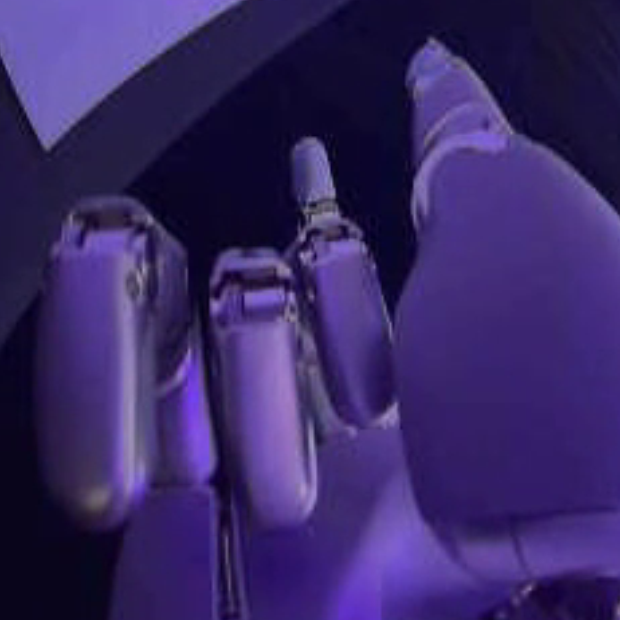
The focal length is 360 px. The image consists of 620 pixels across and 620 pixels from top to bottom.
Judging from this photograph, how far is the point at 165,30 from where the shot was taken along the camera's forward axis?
200 millimetres

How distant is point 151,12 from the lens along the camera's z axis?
0.177 m

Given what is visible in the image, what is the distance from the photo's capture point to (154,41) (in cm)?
20.0

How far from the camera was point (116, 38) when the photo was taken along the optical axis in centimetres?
17.1

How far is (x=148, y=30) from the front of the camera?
0.618 feet

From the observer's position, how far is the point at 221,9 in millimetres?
225
